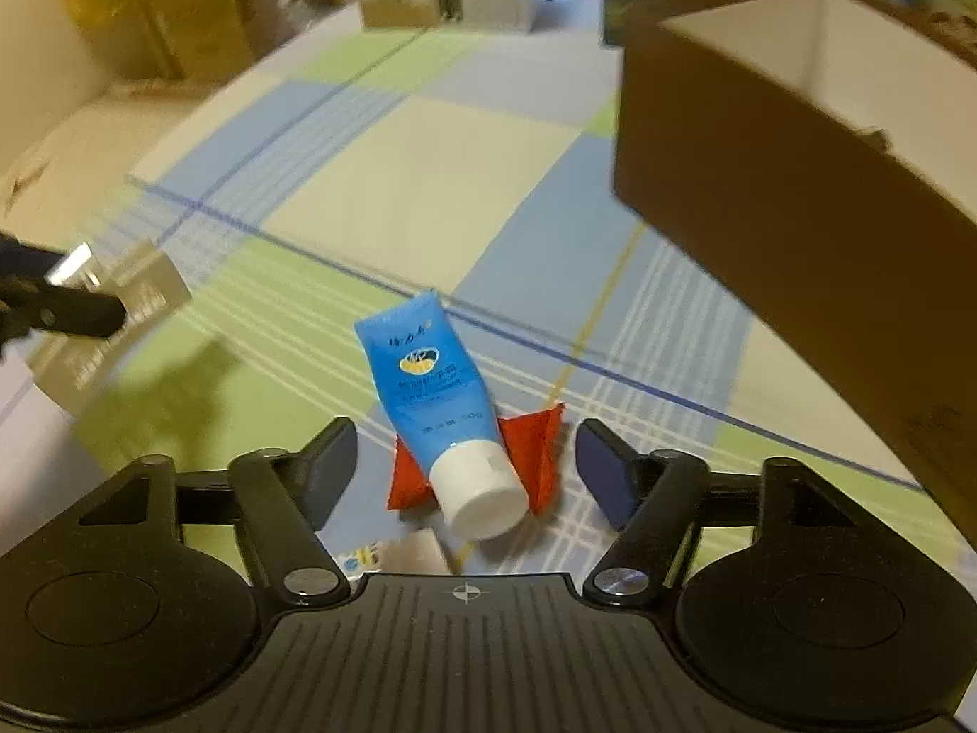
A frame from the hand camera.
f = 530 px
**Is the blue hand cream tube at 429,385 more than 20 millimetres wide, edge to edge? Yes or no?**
yes

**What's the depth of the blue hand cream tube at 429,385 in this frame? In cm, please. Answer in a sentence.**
The blue hand cream tube at 429,385 has a depth from the camera of 21.6 centimetres.

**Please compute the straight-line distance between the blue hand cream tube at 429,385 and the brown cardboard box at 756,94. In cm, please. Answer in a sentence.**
The distance of the blue hand cream tube at 429,385 from the brown cardboard box at 756,94 is about 18.0 centimetres.

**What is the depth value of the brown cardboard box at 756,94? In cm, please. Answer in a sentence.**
The brown cardboard box at 756,94 lies at roughly 17.8 centimetres from the camera.

